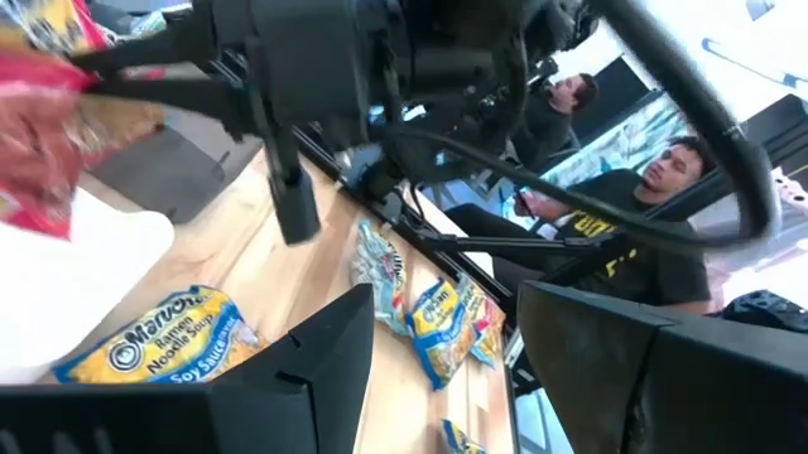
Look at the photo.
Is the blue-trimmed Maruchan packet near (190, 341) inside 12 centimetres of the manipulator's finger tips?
no
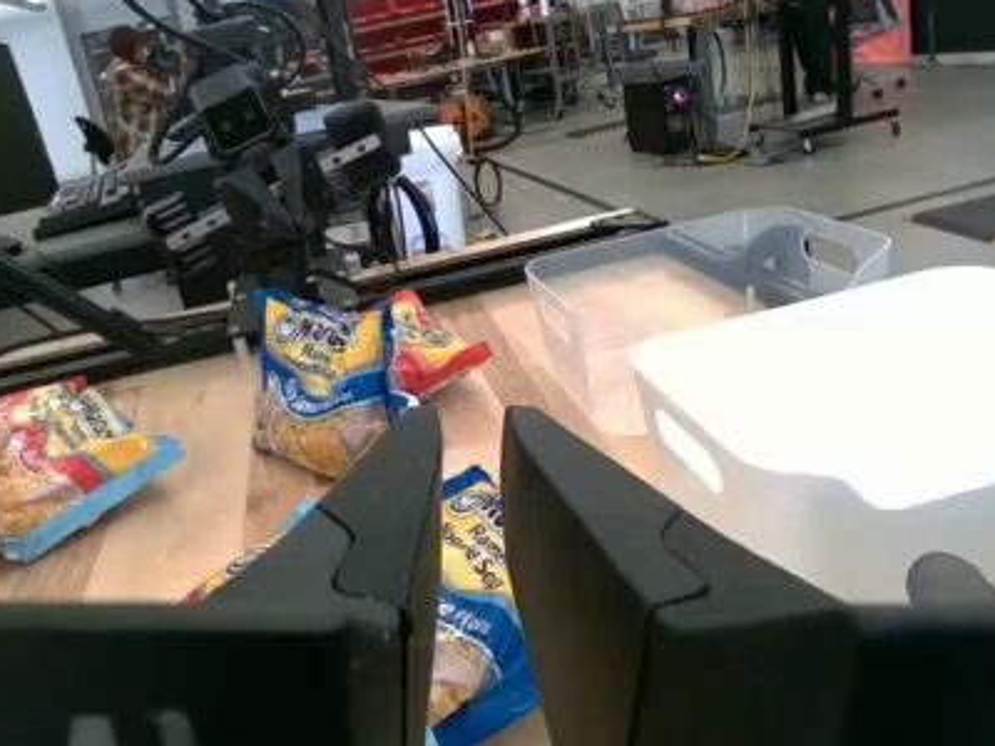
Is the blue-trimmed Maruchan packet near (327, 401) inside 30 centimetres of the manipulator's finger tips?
no
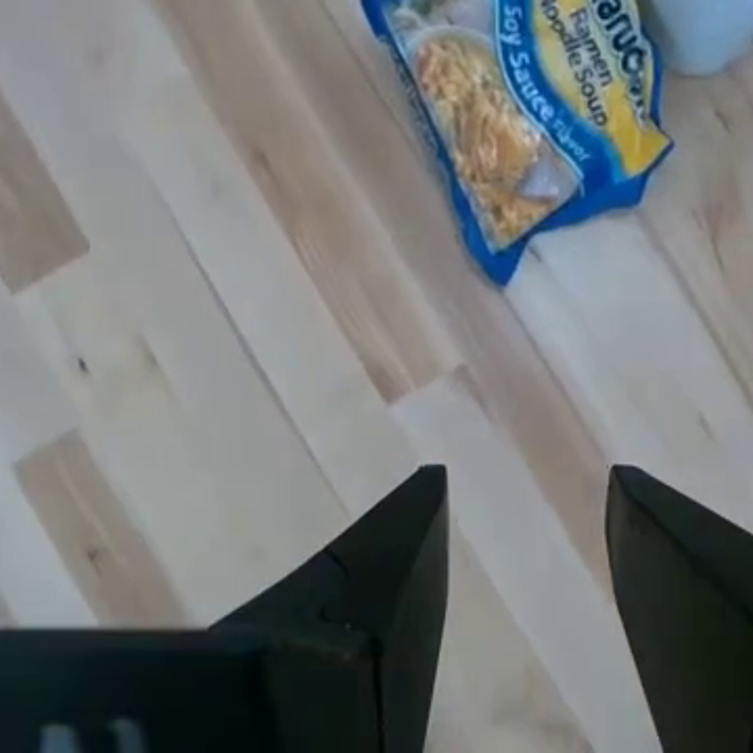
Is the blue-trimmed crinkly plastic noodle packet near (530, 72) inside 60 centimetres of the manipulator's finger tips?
yes
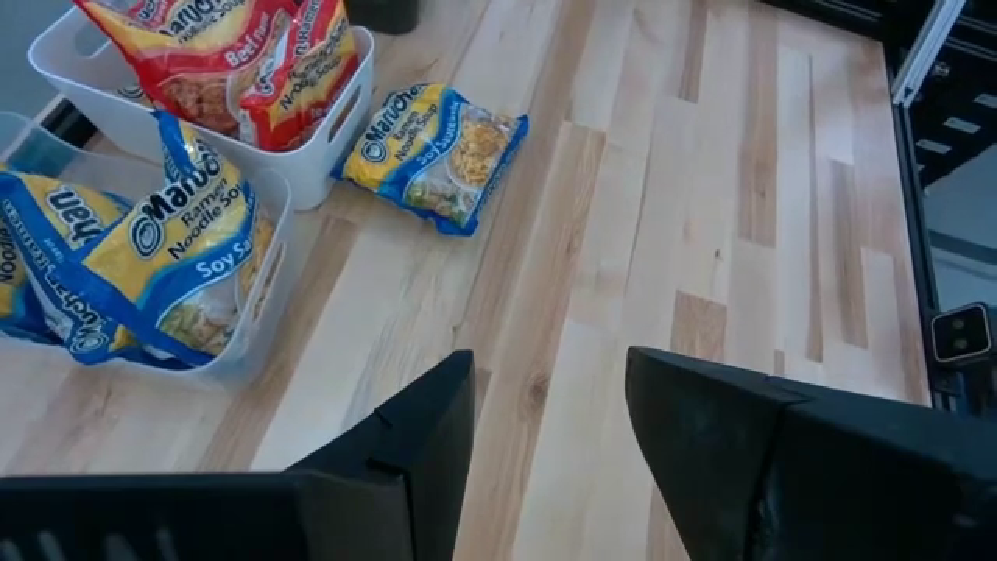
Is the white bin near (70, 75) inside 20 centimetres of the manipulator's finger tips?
no
